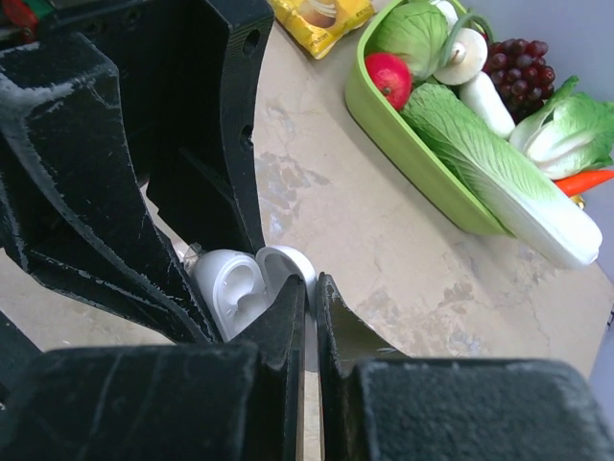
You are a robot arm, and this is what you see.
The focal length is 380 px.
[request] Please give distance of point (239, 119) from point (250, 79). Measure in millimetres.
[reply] around 13 mm
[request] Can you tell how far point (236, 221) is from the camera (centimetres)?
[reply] around 13.7 cm
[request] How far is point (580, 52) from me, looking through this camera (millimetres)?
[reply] around 529 mm
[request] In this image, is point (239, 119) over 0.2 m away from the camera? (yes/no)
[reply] no
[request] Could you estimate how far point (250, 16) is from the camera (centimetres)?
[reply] around 9.9 cm
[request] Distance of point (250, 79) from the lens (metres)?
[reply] around 0.116 m
